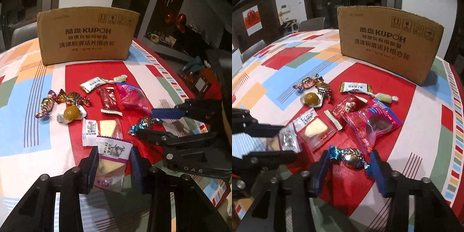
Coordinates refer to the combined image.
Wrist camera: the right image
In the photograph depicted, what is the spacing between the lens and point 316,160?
0.129m

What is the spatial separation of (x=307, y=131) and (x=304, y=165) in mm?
47

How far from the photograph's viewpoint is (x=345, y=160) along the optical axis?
0.388ft

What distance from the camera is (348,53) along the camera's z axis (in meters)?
0.268

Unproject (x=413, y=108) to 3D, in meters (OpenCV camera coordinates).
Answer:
(0.115, -0.014, 0.168)

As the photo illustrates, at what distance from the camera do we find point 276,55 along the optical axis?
1.302 feet

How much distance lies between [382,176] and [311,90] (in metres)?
0.190

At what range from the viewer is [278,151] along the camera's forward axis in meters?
0.089

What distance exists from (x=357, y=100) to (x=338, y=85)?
0.219ft

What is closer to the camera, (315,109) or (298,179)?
(298,179)

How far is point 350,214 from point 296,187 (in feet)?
0.269

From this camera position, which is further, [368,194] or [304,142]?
[304,142]

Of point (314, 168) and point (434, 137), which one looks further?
point (434, 137)

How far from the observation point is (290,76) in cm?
24.6

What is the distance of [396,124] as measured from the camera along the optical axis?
0.475ft

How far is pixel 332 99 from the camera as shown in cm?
18.7

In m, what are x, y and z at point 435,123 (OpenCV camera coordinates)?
(0.154, 0.011, 0.149)
